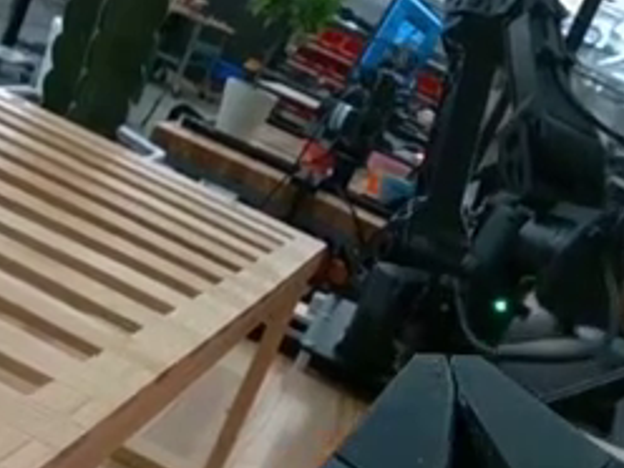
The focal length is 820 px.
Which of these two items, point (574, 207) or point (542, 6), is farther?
point (542, 6)

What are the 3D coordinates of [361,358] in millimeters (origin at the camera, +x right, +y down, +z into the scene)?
(47, 117, 763)

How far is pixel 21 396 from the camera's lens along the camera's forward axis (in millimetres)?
188

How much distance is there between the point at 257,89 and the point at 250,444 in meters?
1.65

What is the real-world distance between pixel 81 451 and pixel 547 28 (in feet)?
2.09

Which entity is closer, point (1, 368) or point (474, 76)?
point (1, 368)

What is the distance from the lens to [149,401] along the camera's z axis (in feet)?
0.73

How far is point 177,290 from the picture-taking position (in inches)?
11.74

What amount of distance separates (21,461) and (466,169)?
2.122 ft

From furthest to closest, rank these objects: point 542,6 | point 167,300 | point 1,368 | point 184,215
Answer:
point 542,6, point 184,215, point 167,300, point 1,368

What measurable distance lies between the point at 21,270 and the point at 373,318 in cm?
53.2

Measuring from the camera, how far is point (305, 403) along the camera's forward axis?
685 mm

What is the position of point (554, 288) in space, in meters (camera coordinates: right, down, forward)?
(0.177, 0.039, 0.578)

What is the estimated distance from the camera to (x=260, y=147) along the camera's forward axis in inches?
80.50

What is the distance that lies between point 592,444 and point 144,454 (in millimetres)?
454

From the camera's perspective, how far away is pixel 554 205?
1.986ft

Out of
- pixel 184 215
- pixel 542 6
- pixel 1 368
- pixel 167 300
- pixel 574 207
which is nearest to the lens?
pixel 1 368

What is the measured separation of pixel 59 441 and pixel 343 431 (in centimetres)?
50.9

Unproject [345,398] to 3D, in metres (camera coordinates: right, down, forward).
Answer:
(0.032, 0.149, 0.734)

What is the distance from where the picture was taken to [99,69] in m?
0.63

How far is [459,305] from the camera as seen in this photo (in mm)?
658

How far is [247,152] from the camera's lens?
1.91m
